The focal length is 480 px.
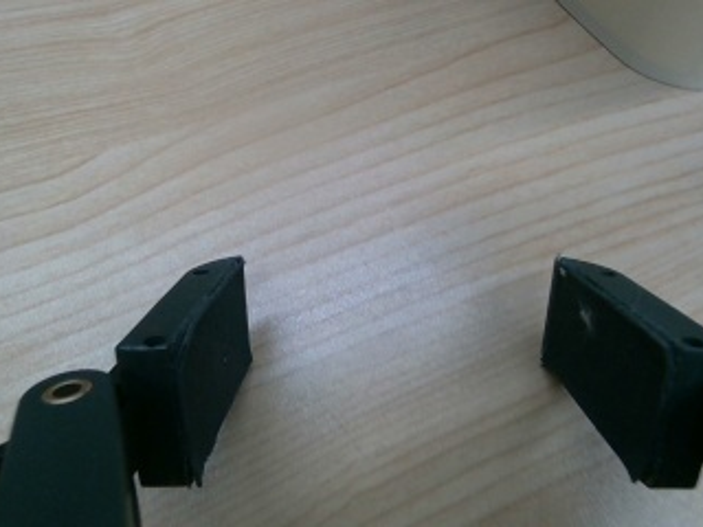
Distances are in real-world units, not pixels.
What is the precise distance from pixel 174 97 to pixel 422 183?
3.12 inches

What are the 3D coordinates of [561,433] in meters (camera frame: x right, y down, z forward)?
(0.043, 0.035, 0.098)

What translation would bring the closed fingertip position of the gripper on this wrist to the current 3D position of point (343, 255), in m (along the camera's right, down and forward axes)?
(-0.011, -0.009, 0.004)

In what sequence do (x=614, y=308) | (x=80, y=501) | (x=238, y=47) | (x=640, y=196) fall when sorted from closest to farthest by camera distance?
(x=80, y=501) < (x=614, y=308) < (x=640, y=196) < (x=238, y=47)

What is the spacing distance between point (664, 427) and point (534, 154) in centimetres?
8.6

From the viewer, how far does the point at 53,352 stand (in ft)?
0.348

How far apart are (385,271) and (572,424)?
5.2 cm

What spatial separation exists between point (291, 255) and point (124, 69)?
88 millimetres

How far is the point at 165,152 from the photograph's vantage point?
0.133 m

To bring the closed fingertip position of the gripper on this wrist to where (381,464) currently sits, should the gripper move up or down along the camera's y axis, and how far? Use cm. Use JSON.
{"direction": "down", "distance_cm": 3.3}

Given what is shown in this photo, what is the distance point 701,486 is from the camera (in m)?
0.081

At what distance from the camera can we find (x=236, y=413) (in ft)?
0.329

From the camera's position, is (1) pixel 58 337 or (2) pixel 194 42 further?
(2) pixel 194 42

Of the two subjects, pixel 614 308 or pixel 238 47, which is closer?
pixel 614 308

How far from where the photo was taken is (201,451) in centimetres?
7.0

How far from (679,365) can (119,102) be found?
152 mm

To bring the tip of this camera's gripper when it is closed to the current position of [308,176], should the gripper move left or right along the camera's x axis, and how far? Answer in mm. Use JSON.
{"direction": "left", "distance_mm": 21}

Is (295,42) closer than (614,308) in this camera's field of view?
No

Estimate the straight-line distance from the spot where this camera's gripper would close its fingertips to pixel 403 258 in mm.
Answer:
10

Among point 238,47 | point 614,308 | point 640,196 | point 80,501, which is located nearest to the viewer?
point 80,501

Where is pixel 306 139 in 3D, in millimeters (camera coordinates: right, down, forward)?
(-13, -35, 135)

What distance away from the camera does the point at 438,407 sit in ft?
0.330

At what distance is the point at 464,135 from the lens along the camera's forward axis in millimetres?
136

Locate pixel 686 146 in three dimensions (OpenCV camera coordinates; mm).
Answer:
(95, -33, 134)

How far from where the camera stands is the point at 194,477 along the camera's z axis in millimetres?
68

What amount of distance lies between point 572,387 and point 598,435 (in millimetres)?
18

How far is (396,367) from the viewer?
0.343 ft
